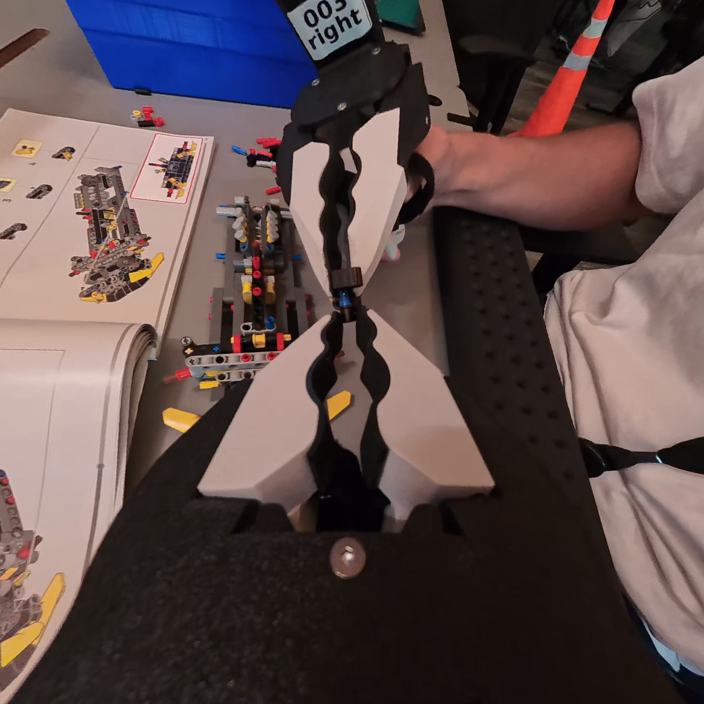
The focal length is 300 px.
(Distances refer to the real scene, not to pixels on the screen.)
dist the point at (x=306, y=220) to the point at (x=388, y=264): 16 cm
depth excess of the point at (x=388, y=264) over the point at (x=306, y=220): 15 cm
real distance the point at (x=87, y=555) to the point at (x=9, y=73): 51 cm
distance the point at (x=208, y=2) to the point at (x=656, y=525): 59 cm
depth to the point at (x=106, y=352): 17 cm
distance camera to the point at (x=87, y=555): 15 cm
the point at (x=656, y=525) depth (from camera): 21 cm
